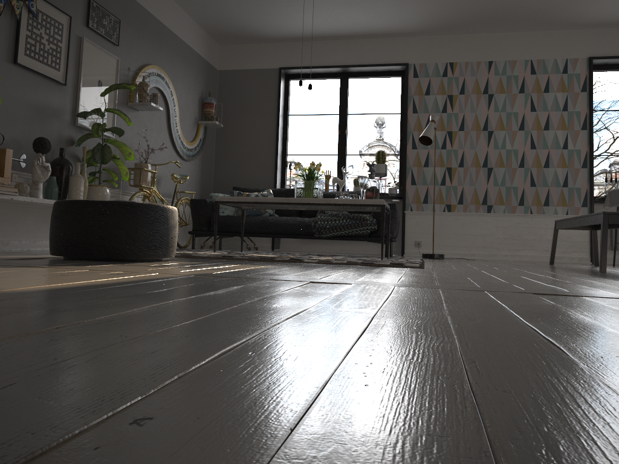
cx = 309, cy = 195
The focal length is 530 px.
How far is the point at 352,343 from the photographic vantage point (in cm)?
83

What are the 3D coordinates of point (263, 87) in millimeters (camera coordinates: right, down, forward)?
(-661, -1558, 7743)

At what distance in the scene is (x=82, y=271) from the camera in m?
2.14

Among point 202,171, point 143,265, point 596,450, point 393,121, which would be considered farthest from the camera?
point 393,121

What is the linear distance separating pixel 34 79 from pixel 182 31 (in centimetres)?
283

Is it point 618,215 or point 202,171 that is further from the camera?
point 202,171

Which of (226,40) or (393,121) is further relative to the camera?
(393,121)

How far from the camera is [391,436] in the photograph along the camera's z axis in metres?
0.43

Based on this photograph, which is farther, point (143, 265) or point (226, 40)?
point (226, 40)

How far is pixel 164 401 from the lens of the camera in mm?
504

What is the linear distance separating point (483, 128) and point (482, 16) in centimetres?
142

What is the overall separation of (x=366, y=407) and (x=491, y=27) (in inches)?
285

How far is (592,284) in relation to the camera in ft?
8.15

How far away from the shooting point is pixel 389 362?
702mm

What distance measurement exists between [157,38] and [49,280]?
4.97 m

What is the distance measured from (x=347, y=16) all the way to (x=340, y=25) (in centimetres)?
30

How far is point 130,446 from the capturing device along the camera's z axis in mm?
395

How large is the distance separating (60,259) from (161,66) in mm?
3644

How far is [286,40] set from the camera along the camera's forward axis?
301 inches

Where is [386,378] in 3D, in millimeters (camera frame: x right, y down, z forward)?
(89, 212, 621)

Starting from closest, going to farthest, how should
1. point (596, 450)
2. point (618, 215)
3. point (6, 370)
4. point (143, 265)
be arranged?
1. point (596, 450)
2. point (6, 370)
3. point (143, 265)
4. point (618, 215)

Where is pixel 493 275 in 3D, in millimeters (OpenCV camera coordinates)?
(1041, 451, 3023)

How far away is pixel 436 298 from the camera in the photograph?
1.59 m
